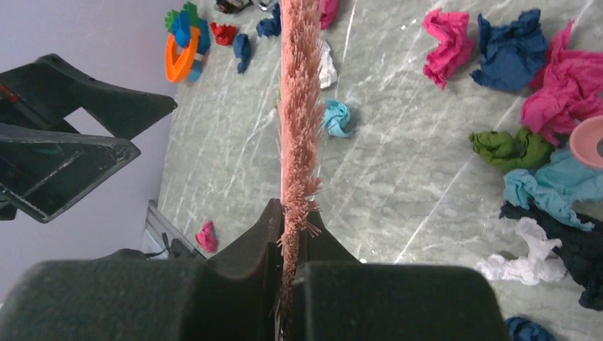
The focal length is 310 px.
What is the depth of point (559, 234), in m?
0.176
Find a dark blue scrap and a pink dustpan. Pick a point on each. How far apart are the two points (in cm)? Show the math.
Dark blue scrap: at (513, 44), depth: about 20.8 cm
Pink dustpan: at (587, 134), depth: about 15.3 cm
Offset in the image plane: about 6.8 cm
Depth offset = 20.8 - 15.3 = 5.5 cm
Total distance = sqrt(offset in the image plane^2 + depth offset^2) = sqrt(6.8^2 + 5.5^2) = 8.7 cm
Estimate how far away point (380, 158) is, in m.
0.297
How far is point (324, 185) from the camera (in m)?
0.347
